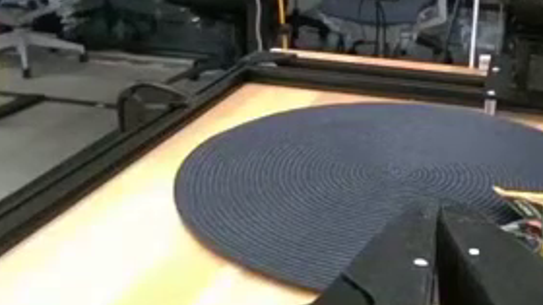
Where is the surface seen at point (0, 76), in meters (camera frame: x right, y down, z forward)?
(-1.471, -0.427, 3.741)

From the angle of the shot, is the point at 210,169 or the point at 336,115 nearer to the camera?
the point at 210,169

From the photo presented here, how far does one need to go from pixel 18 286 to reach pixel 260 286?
0.151 meters

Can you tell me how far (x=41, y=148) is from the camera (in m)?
2.859

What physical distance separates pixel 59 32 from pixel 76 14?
16.3 centimetres

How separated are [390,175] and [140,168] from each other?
22.3 cm

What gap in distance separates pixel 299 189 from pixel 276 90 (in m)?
0.271

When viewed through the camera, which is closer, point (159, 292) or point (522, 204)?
point (159, 292)

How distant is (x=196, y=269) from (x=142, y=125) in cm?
25.0

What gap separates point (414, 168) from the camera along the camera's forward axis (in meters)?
0.566

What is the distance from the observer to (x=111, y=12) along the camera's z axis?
3.795 metres

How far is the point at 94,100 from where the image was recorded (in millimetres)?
3396

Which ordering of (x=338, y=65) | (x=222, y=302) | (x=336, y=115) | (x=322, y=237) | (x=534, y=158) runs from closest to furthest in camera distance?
(x=222, y=302), (x=322, y=237), (x=534, y=158), (x=336, y=115), (x=338, y=65)

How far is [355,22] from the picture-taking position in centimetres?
251.9

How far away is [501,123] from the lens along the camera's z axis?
2.167 ft

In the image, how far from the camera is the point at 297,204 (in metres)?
0.513

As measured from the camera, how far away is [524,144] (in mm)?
603

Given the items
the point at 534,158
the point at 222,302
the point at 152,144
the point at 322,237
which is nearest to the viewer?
the point at 222,302

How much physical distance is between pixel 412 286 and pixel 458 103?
699 mm

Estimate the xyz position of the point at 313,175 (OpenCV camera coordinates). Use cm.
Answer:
(3.9, 2.0, 56.0)

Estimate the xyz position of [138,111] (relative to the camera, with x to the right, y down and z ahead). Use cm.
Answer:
(-13.5, -4.4, 69.0)

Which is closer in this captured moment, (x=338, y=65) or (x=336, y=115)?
(x=336, y=115)

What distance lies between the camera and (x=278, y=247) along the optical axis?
0.456m
